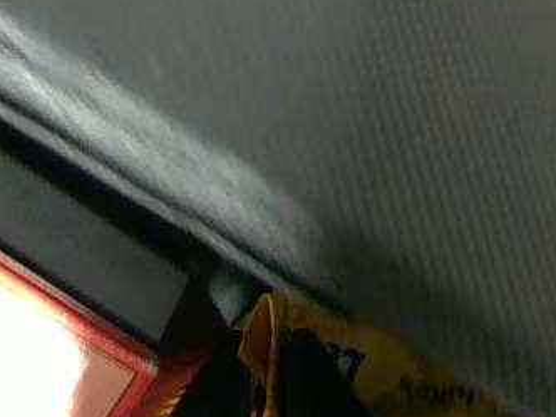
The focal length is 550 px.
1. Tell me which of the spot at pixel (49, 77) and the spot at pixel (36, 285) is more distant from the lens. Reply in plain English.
The spot at pixel (36, 285) is deeper.
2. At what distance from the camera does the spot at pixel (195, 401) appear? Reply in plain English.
Somewhere near 2.8 inches.
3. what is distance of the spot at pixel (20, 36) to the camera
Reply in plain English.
Roughly 1.4 inches.
